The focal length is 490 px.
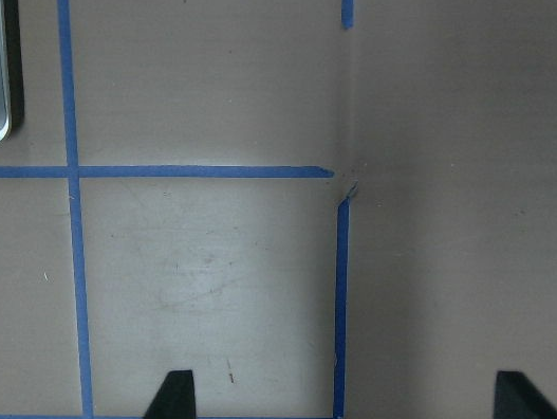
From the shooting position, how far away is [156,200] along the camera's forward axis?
0.444 metres

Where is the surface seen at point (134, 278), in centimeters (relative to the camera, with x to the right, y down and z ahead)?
(-13.1, 6.3, 45.5)

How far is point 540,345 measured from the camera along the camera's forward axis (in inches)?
17.85

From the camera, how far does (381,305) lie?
451mm

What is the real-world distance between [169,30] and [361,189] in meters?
0.213

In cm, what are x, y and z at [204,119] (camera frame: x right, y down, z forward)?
(-6.4, -7.8, 43.3)

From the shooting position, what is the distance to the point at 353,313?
0.453 m

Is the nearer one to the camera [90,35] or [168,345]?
[90,35]

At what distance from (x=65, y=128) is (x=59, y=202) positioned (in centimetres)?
6.5

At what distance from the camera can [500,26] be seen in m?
0.415

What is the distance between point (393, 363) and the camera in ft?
1.505

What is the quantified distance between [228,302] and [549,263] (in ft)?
0.971

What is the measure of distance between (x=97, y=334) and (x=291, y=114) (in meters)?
0.269

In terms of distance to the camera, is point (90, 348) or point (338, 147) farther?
point (90, 348)

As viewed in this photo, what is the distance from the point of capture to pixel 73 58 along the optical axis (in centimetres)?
42.9

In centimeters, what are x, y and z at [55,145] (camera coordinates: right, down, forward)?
(-19.4, -5.5, 44.0)

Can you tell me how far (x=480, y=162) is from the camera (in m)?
0.431

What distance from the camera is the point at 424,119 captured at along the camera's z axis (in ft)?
1.403

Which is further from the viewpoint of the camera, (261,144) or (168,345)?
(168,345)

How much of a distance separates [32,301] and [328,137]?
30.8 cm

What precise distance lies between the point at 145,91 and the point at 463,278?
1.076 feet
